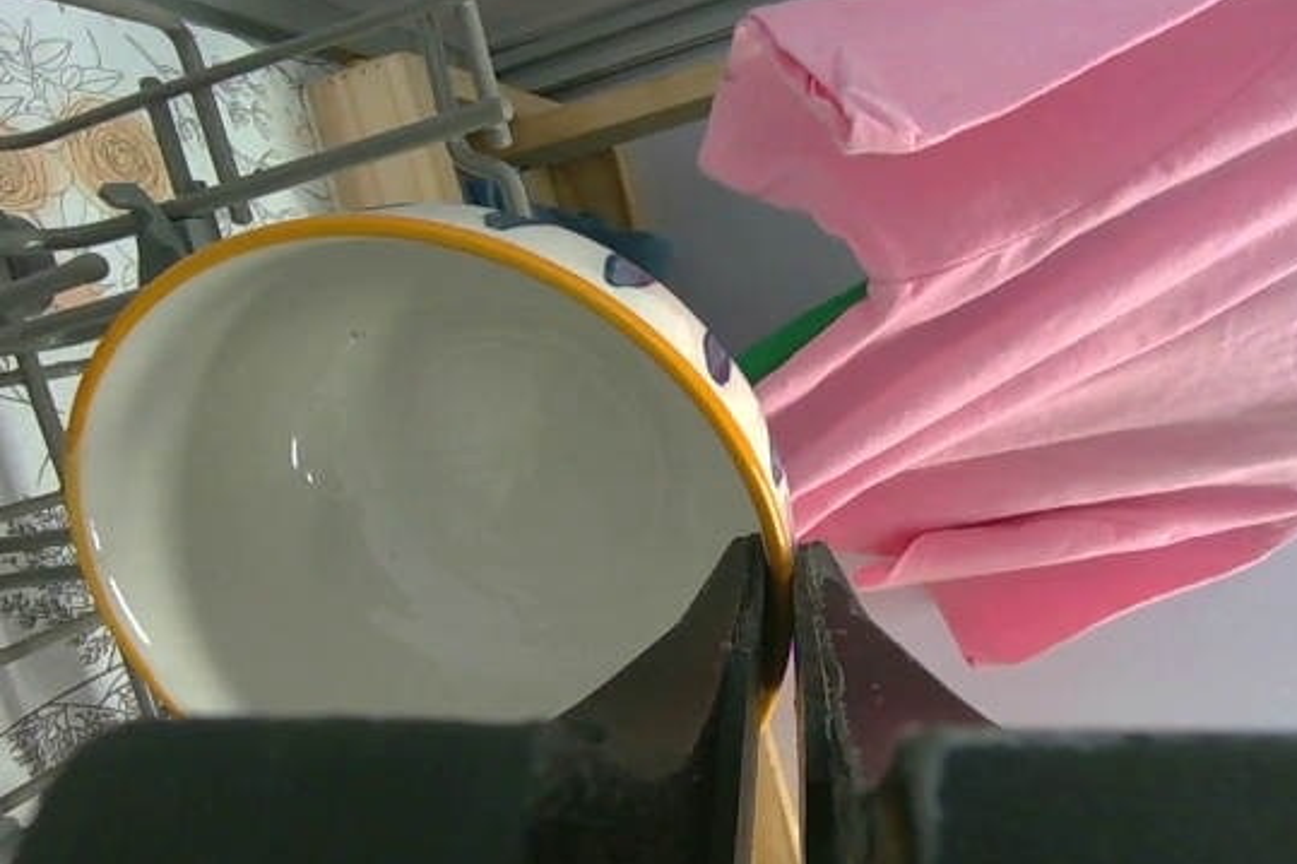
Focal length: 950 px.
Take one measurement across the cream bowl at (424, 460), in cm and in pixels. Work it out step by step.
Physical span: about 10.8 cm
Edges: (68, 463), (776, 463)
Span in the image = 776 - 68 = 708 px
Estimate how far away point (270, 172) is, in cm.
20.1
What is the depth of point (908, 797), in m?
0.032
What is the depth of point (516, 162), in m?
0.483
